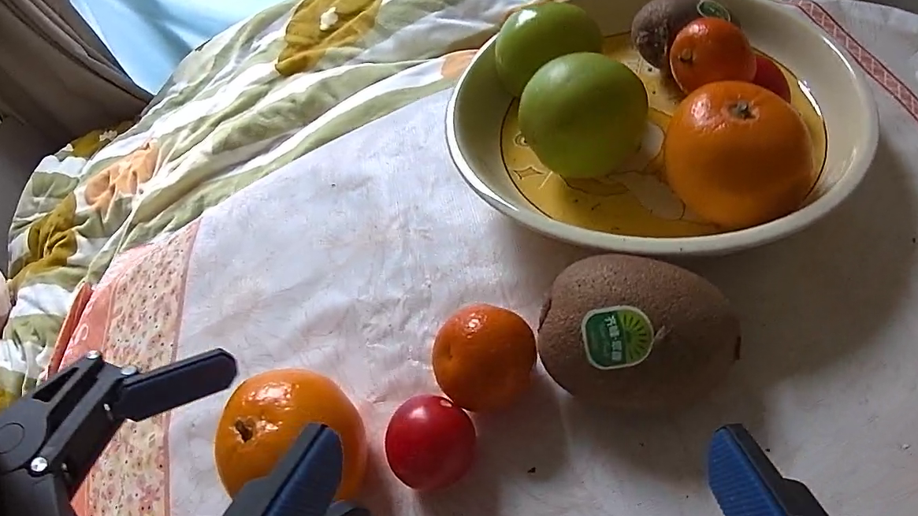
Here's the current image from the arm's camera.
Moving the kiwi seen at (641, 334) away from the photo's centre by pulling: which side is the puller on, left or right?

Right.

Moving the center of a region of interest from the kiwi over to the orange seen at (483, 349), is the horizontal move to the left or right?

Left.

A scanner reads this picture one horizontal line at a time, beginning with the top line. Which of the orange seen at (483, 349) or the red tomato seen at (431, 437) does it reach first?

The orange.

